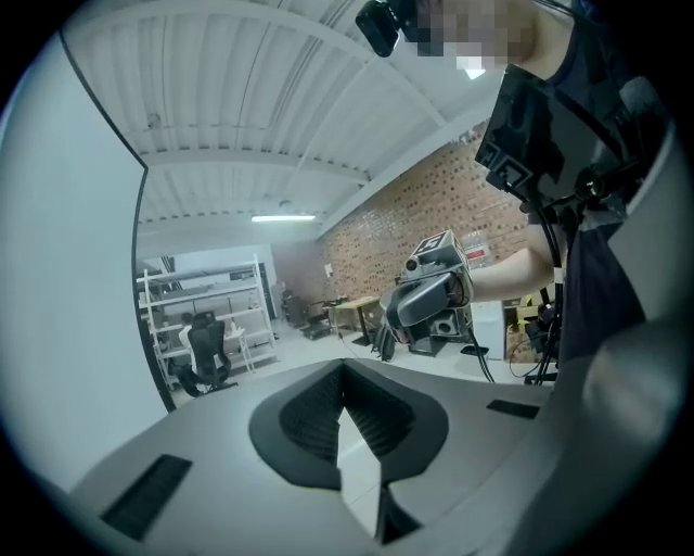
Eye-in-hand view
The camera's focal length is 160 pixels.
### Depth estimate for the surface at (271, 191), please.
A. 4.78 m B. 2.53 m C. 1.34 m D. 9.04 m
B

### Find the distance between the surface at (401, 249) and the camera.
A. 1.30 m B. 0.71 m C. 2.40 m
C

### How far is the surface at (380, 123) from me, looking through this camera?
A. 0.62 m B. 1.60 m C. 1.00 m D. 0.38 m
B

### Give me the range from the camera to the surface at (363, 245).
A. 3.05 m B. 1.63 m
A

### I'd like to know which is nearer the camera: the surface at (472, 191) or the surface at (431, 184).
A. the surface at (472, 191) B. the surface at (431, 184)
A

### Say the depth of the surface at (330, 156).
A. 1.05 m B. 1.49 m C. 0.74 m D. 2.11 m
D

